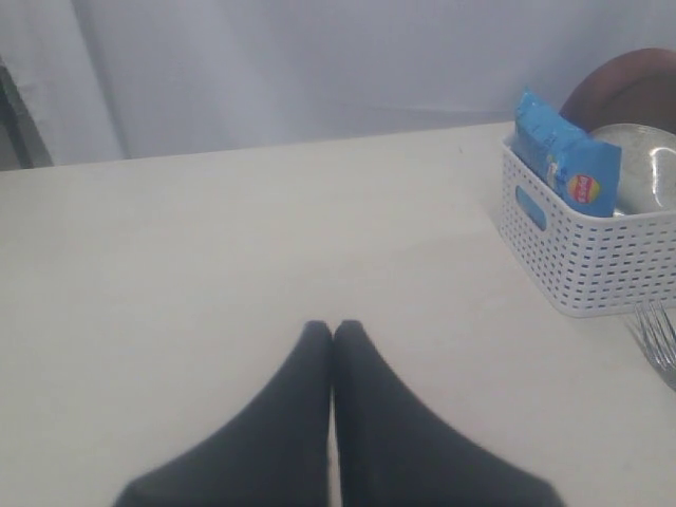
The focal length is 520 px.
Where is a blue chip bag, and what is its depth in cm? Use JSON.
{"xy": [578, 166], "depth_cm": 32.0}
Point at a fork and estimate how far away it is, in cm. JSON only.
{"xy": [656, 337], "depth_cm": 35.6}
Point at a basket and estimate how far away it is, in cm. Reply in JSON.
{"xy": [595, 266], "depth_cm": 34.1}
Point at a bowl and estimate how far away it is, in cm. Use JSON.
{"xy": [646, 190], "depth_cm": 33.6}
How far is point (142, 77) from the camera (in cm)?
82.3
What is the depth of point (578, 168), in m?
0.320
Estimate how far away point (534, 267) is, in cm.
40.5
